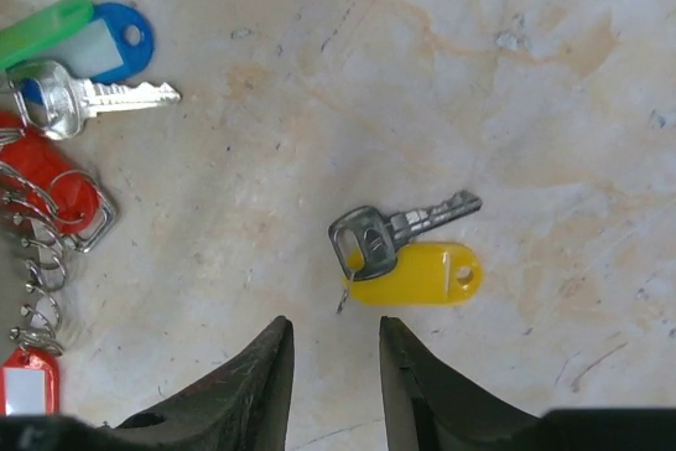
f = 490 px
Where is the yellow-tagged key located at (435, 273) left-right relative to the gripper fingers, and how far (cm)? 3.3 cm right or so.
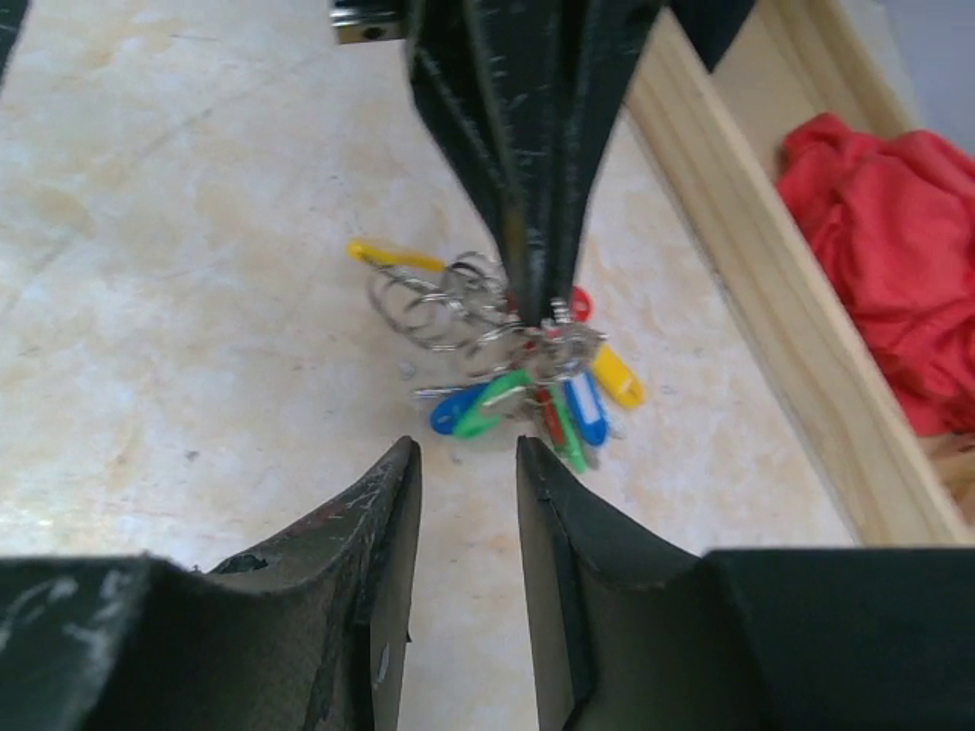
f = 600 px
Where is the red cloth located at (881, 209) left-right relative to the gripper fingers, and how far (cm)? 23.2 cm right or so.
